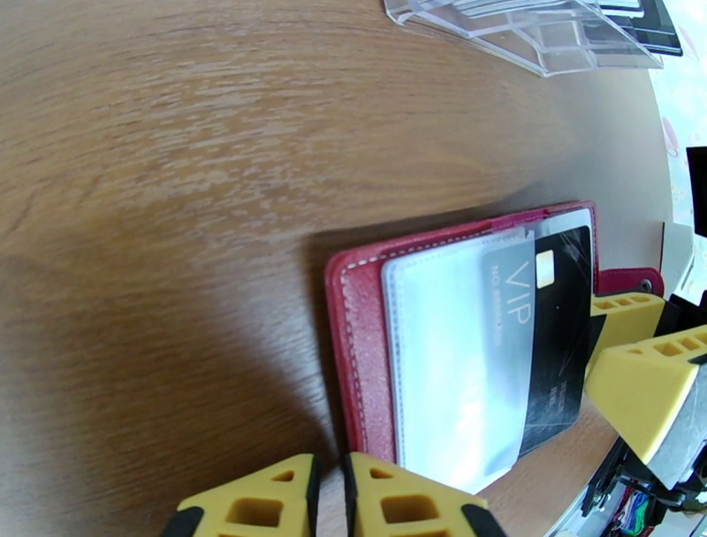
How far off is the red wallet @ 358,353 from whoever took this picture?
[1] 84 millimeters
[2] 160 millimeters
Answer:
[1] 84 millimeters
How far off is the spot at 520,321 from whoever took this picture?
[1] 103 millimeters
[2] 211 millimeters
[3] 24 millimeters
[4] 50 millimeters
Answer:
[1] 103 millimeters
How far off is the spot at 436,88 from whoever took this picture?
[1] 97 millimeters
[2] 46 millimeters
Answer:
[1] 97 millimeters
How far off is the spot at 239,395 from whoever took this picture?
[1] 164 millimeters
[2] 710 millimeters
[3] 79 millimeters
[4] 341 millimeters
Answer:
[3] 79 millimeters
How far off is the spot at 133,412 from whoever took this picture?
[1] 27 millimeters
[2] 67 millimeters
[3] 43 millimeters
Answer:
[2] 67 millimeters
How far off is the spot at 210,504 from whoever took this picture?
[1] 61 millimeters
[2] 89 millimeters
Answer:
[1] 61 millimeters
